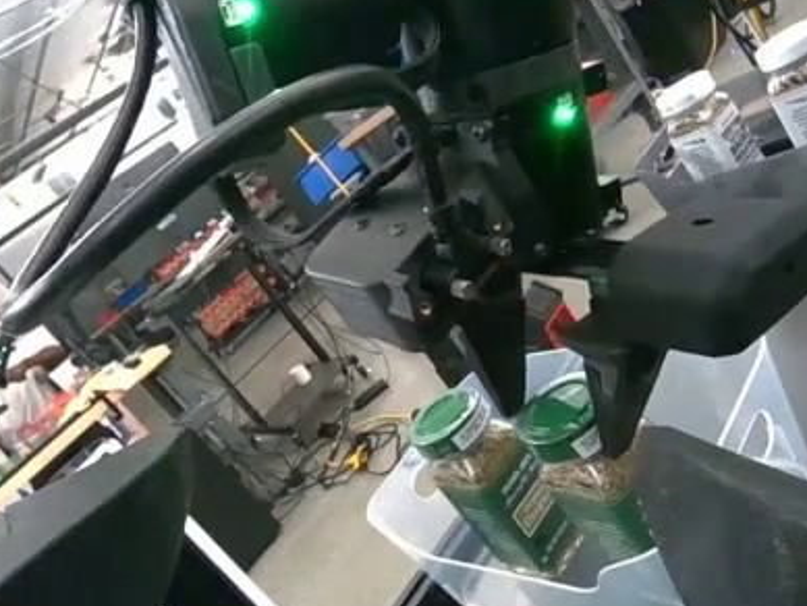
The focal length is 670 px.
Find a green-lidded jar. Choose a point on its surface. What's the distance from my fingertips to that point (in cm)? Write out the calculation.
Where the fingertips would meet: at (418, 453), depth ≈ 11.0 cm
Green-lidded jar: at (482, 461), depth ≈ 33.9 cm
Ahead = object depth − fingertip depth = 33.9 − 11.0 = 22.9 cm
Right of the fingertips ≈ 5.3 cm
Down from the fingertips ≈ 4.4 cm
Distance = √(ahead² + right² + down²) = √(22.9² + 5.3² + 4.4²) = 23.9 cm
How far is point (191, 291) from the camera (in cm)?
327.6
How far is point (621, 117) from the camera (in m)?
3.31
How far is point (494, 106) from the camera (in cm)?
21.2
